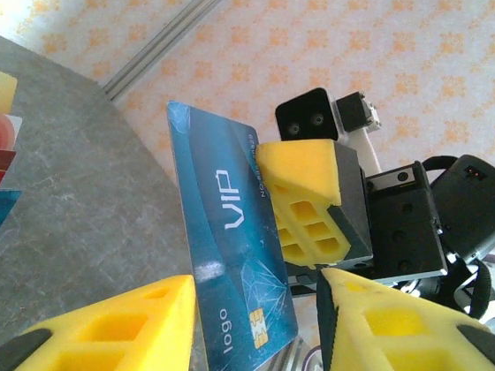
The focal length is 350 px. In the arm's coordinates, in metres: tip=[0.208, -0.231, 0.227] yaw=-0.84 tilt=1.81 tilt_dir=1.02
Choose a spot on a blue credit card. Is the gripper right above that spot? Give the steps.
Blue credit card: at (248, 322)
Spot straight below the gripper: (212, 328)
Gap right in the image ~ 0.011 m
Gap up in the image ~ 0.013 m
Image right, in the arm's axes = (cos(yaw), sin(yaw)) = (cos(-0.84), sin(-0.84)) = (0.667, -0.745)
Image up, in the arm's axes = (-sin(yaw), cos(yaw)) = (0.745, 0.667)
Move = gap right * image right + gap up * image up = 0.011 * (0.667, -0.745) + 0.013 * (0.745, 0.667) = (0.017, 0.000) m
New position = tip + move = (0.208, -0.231) + (0.017, 0.000) = (0.225, -0.231) m
Distance to move = sqrt(0.017**2 + 0.000**2) = 0.017 m
Lined up (within 0.02 m)? 0.017 < 0.02, so yes
